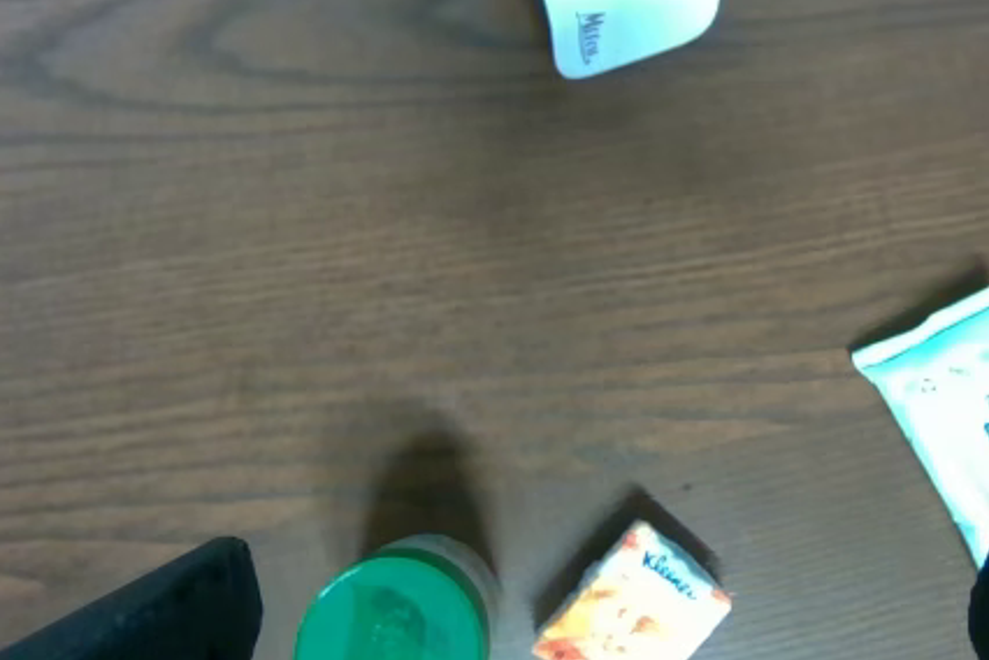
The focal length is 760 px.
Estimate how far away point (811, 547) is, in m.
0.36
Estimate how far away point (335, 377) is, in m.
0.35
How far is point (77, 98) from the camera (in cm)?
37.1
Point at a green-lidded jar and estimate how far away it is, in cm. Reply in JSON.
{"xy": [400, 619], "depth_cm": 25.9}
